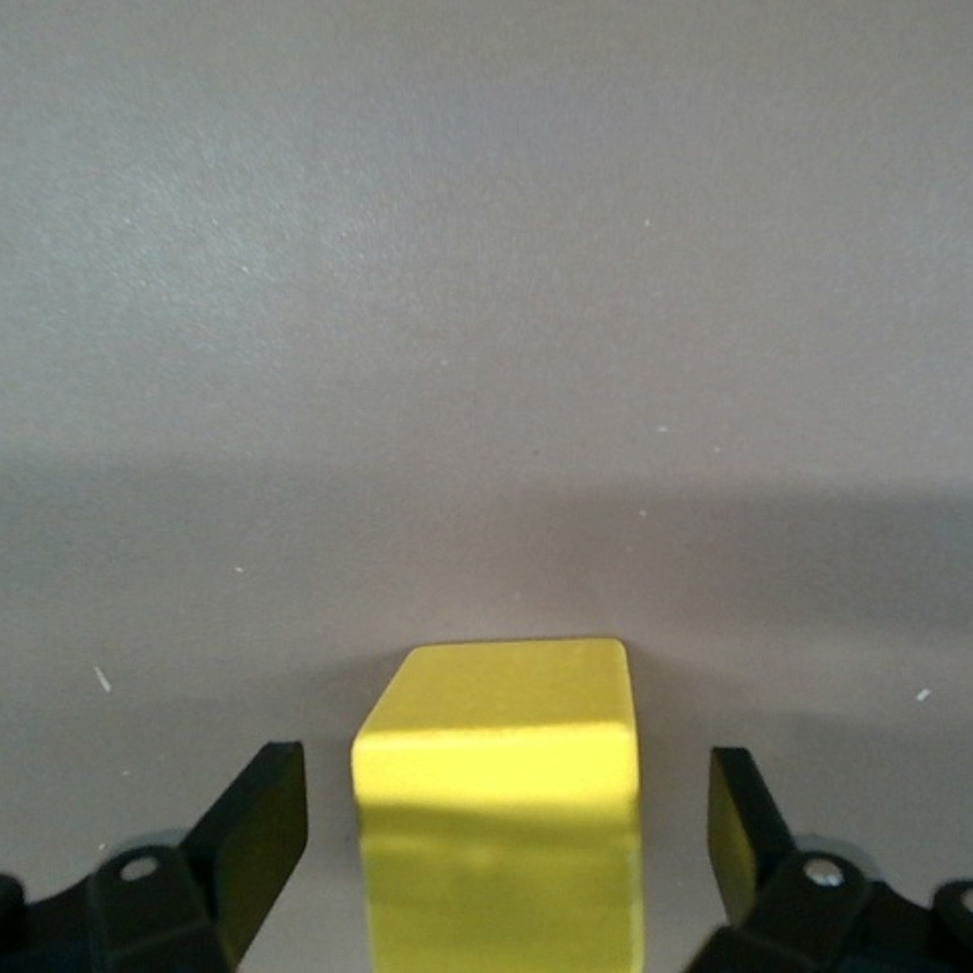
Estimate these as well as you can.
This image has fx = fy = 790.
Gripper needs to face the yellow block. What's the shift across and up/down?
left 2 millimetres, then up 19 millimetres
